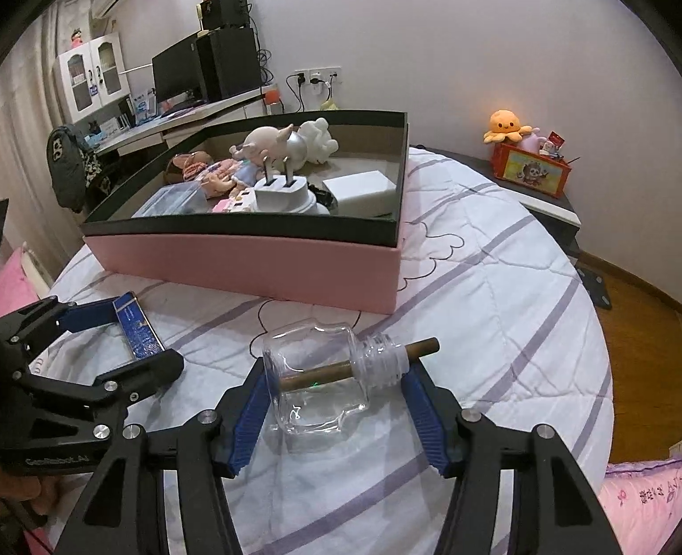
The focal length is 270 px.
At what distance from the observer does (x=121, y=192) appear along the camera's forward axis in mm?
209

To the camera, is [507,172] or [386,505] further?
[507,172]

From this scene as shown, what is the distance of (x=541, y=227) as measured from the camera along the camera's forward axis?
20.1 cm

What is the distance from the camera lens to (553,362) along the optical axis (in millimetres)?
112

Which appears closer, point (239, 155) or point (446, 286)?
point (446, 286)

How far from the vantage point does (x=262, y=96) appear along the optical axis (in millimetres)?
1109

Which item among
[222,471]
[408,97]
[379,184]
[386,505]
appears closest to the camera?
[222,471]

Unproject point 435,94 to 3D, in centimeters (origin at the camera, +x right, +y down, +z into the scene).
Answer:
(41.7, -82.2, 96.5)

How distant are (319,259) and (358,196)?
81mm

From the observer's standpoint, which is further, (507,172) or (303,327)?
(507,172)

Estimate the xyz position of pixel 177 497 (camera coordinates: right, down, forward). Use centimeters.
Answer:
(-7.6, 10.0, 7.8)

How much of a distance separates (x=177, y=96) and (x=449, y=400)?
2.01 metres

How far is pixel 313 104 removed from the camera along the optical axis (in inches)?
46.53

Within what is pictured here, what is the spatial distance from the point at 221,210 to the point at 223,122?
105.9cm

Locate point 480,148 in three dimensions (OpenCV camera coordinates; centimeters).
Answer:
(64.9, -61.0, 105.5)

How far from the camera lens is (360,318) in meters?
0.15

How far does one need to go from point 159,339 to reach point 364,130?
0.945ft

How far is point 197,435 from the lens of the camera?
0.06 metres

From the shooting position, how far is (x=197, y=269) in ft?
0.52

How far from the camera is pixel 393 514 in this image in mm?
75

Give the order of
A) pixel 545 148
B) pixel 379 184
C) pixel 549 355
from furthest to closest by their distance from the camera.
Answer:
pixel 545 148
pixel 379 184
pixel 549 355

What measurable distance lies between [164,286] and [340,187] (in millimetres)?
152

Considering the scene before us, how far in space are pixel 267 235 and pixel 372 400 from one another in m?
0.09
